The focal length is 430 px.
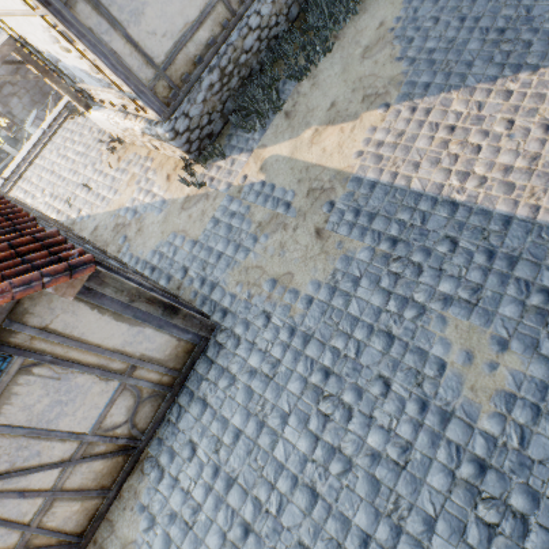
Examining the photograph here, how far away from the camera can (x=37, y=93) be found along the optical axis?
60.6ft

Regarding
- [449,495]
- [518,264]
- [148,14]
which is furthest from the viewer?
[148,14]

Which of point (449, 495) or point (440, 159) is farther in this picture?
point (440, 159)

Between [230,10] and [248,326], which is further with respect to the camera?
[230,10]

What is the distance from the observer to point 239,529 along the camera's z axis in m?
5.63

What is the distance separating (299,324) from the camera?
6.24 metres

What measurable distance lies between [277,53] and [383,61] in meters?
2.52

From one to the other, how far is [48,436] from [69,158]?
815 centimetres

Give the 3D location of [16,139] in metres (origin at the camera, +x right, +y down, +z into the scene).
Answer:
(-10.91, -5.87, 18.89)

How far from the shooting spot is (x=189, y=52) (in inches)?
310

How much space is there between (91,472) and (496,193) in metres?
6.44

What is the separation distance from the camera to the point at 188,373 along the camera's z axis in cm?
682

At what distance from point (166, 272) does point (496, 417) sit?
18.5ft

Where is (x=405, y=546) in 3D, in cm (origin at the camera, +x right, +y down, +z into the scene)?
(135, 272, 468)

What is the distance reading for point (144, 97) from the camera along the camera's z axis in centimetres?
760

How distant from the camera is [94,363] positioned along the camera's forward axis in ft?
18.4

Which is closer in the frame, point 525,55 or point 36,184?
point 525,55

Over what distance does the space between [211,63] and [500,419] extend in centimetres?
760

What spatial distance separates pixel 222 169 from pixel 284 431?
490 cm

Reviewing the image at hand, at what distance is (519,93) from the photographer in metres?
5.79

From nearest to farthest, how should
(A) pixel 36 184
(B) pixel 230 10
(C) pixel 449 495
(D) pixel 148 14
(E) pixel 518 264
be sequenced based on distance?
(C) pixel 449 495 < (E) pixel 518 264 < (D) pixel 148 14 < (B) pixel 230 10 < (A) pixel 36 184

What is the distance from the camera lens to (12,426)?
5.15 m

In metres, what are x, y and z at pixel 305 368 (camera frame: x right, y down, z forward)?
(0.43, 1.21, 5.94)
